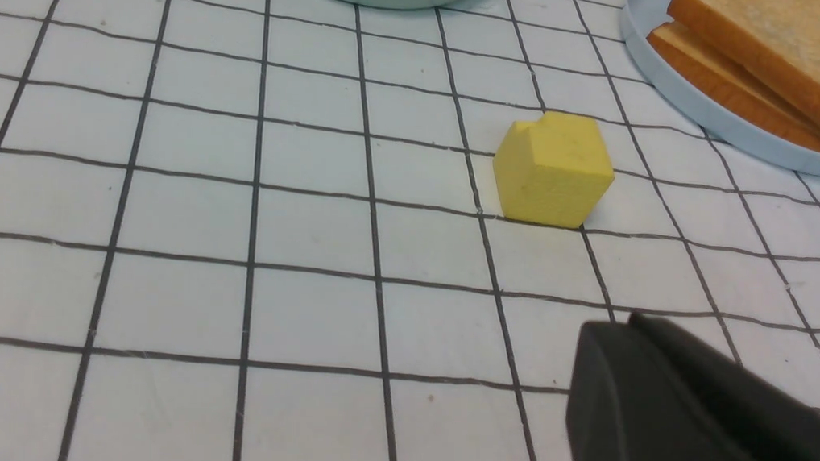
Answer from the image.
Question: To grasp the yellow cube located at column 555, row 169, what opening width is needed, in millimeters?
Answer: 54mm

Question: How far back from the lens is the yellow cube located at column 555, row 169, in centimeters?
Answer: 29.3cm

